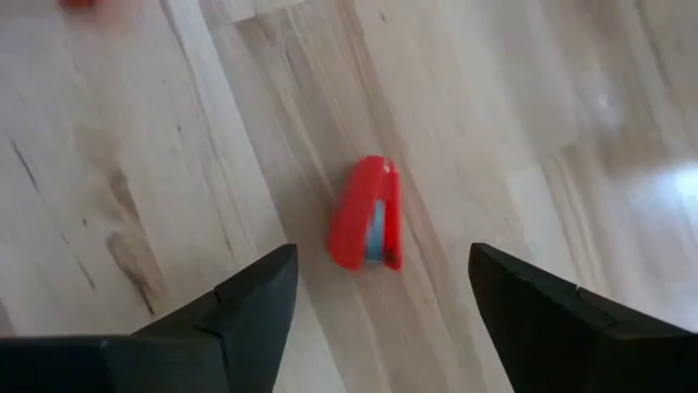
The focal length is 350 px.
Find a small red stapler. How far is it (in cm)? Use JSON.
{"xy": [366, 227], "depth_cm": 11.7}
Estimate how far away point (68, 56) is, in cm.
12.0
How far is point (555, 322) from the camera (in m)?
0.068
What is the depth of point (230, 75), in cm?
12.8
